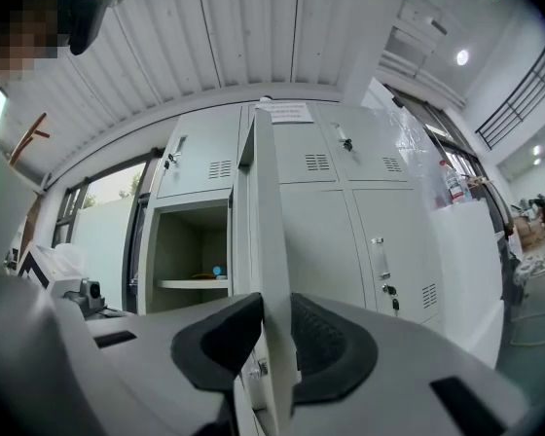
Depth reading at the spot at (161, 167)?
Answer: 43.0 cm
Range to the locker door @ (268, 226)?
Answer: 11.3 cm
The spot at (320, 112) nearer to the lens than the spot at (161, 248)?
Answer: No
From where this photo was taken, how far away is the spot at (290, 313)?
Answer: 10.1 cm
What's the camera's distance to the spot at (307, 339)?
Answer: 8.0 cm
How far apart are the spot at (161, 167) and the locker door @ (268, 226) in real space, point to point?
Answer: 53.0 cm
how far away is the spot at (290, 313) from the spot at (307, 339)
Answer: 2.4 cm
the spot at (234, 307) or the spot at (190, 194) nearer to camera
Answer: The spot at (234, 307)
